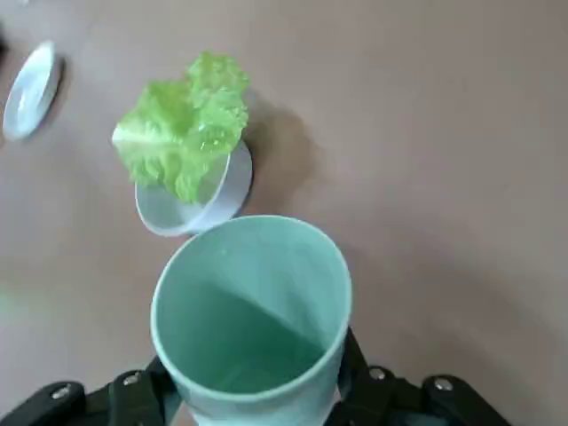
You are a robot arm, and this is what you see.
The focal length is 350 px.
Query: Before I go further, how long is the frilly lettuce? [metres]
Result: 0.14 metres.
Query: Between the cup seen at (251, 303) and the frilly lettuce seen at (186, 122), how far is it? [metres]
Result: 0.20 metres.
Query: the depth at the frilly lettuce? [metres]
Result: 0.30 metres.
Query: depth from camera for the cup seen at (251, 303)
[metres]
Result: 0.16 metres.
